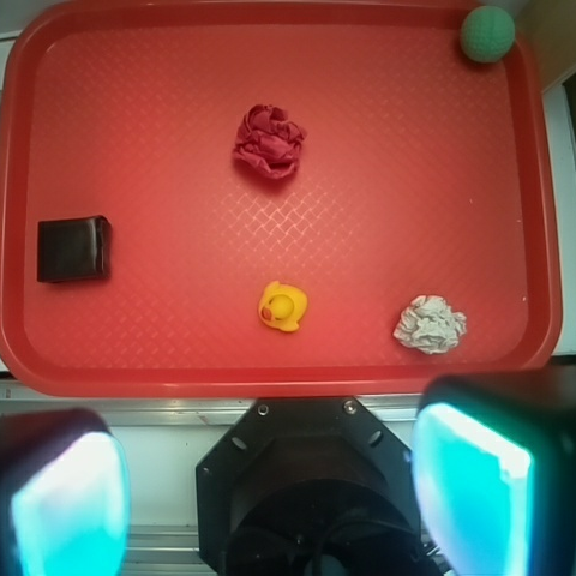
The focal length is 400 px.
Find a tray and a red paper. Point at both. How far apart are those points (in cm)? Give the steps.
Tray: at (150, 359), depth: about 28.6 cm
Red paper: at (268, 142), depth: about 27.9 cm
Difference across the image: about 17.7 cm
Depth difference = 28.6 - 27.9 = 0.7 cm
Straight-line distance = sqrt(difference across the image^2 + depth difference^2) = sqrt(17.7^2 + 0.7^2) = 17.7 cm
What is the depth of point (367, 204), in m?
0.296
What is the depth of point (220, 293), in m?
0.290
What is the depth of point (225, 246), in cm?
29.2
